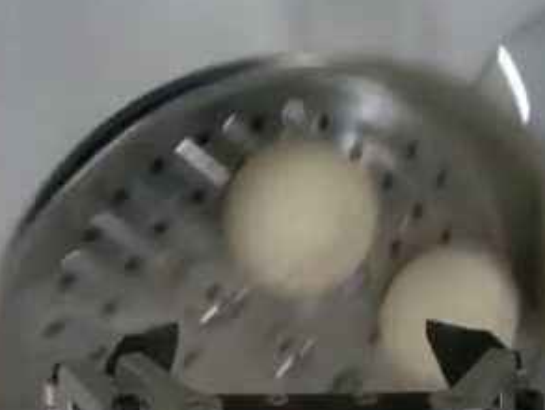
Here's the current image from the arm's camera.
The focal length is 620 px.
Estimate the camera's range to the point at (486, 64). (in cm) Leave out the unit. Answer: 51
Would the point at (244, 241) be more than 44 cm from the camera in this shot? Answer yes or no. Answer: No
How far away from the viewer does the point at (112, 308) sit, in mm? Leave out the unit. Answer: 297
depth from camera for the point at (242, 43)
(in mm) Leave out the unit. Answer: 445
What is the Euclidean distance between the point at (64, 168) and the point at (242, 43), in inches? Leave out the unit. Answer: 9
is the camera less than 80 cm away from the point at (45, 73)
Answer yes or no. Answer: Yes
